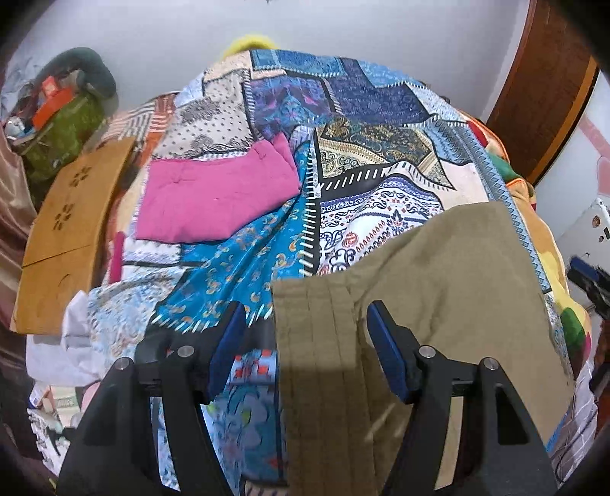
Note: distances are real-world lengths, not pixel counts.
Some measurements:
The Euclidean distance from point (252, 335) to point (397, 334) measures 0.143 meters.
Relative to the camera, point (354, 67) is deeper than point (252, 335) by 0.321 meters.
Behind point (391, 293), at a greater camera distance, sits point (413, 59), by 0.962 meters.
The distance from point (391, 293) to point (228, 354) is 0.118 meters.
